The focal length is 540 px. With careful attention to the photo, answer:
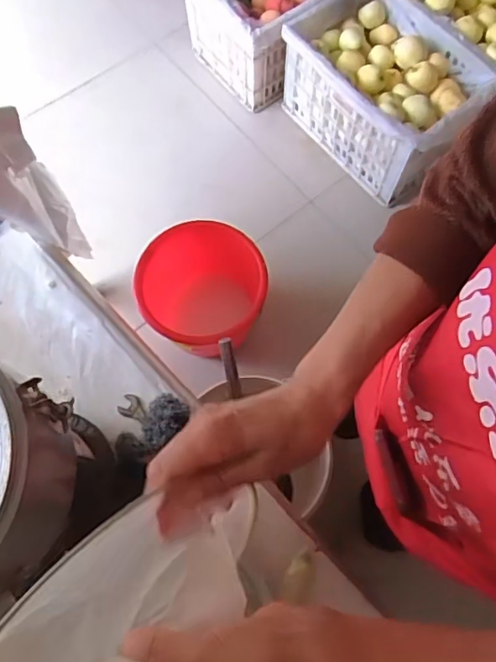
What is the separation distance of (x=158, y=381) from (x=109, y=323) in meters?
0.138

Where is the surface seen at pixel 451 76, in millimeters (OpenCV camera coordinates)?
(566, -711, 1454)

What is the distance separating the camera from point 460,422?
1.189 feet

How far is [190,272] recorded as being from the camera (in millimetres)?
1233

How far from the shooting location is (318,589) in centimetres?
77.0

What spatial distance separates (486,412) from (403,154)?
117.0 centimetres

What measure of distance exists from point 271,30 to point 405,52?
39.1 cm

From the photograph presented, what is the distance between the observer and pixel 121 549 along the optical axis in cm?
33.0

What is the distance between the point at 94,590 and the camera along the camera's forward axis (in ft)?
1.075

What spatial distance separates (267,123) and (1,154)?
3.329 feet

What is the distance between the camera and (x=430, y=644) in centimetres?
33.2

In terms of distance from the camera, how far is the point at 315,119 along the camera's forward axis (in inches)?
61.66

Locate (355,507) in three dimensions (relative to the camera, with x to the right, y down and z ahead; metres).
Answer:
(0.249, 0.404, 1.255)

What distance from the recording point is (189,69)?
1712 millimetres

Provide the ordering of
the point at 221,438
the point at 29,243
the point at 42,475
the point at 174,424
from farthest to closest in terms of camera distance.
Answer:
the point at 29,243 → the point at 174,424 → the point at 42,475 → the point at 221,438

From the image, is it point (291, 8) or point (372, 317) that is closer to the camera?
point (372, 317)

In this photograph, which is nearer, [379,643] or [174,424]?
[379,643]

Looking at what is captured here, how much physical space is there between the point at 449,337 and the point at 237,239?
0.943 meters

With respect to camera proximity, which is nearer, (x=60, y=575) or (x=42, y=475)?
(x=60, y=575)

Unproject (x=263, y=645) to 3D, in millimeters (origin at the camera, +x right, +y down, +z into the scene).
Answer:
(10, 182, 322)

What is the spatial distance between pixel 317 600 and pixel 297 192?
1176 millimetres

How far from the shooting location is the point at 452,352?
0.358 meters

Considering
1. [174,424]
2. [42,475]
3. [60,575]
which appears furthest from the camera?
[174,424]
